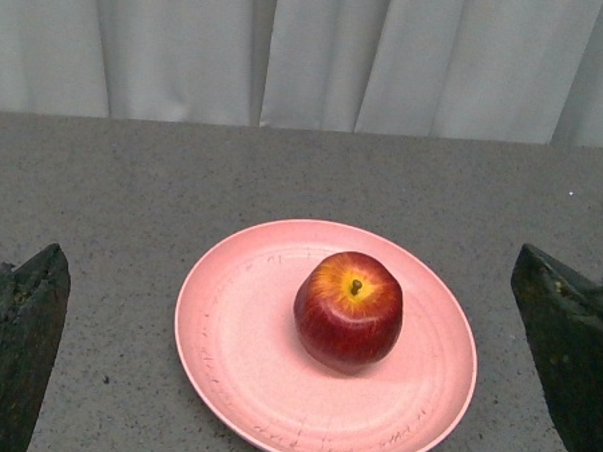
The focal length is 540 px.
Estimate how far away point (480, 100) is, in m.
0.682
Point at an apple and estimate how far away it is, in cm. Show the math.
Location: (348, 306)
Endpoints: (312, 354), (387, 270)
Size in pixels = √((387 − 312)² + (354 − 270)²) = 113 px
Actual size ≈ 8.0 cm
Depth = focal length × actual size ÷ size in pixels = 540 × 8.0 ÷ 113 = 38.2 cm
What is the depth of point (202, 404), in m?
0.375
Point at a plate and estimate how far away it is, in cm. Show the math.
Location: (312, 416)
Endpoints: (187, 276), (463, 414)
Size in pixels = √((463 − 187)² + (414 − 276)²) = 309 px
Actual size ≈ 22.2 cm
Depth = focal length × actual size ÷ size in pixels = 540 × 22.2 ÷ 309 = 38.8 cm
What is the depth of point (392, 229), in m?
0.549
